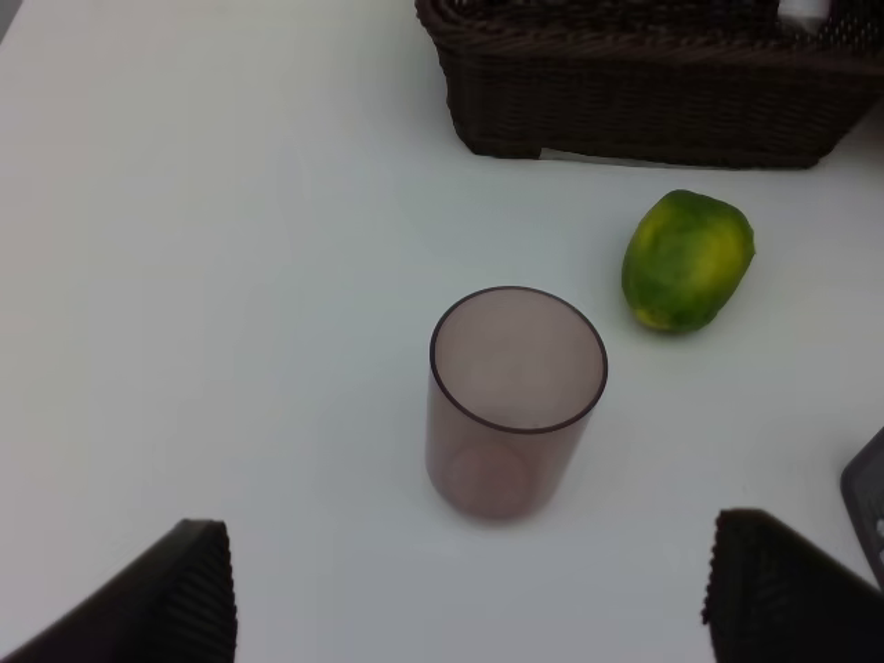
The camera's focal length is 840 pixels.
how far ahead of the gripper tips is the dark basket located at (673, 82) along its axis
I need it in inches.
15.4 in ahead.
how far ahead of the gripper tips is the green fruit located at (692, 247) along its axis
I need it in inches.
12.2 in ahead.
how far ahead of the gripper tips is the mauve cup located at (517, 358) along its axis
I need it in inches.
9.2 in ahead.
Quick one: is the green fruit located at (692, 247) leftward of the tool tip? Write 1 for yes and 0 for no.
0
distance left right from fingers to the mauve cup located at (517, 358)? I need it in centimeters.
About 2.8 cm to the right, I think.
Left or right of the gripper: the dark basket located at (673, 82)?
The dark basket located at (673, 82)? right.
